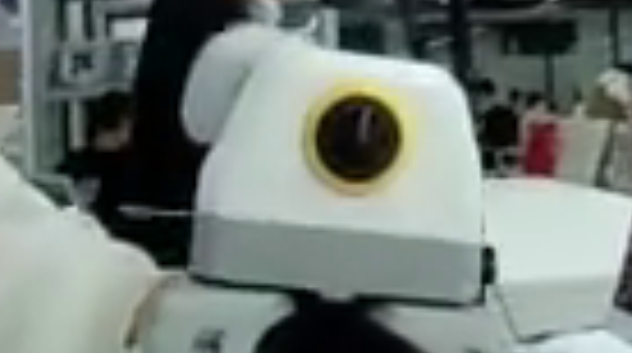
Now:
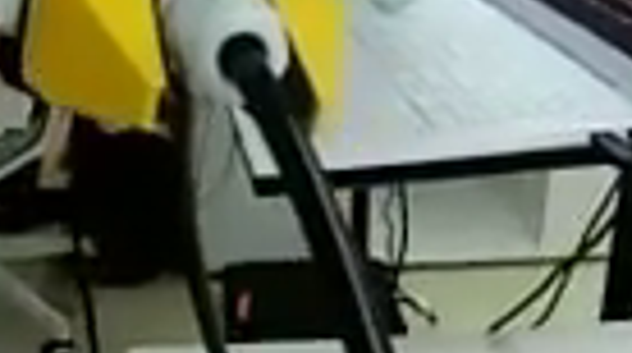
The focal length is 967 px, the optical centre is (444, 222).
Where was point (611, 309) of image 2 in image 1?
out of view
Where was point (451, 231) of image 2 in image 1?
out of view
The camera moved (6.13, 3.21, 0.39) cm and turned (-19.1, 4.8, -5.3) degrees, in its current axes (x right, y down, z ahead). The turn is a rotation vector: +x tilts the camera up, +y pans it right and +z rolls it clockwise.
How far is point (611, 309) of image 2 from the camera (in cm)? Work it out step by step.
Same point in image 1: out of view, so can't triangulate
Depth by eye ≈ 79.0 cm
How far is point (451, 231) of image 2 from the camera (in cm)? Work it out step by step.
Same point in image 1: out of view, so can't triangulate
Depth by eye ≈ 229.0 cm
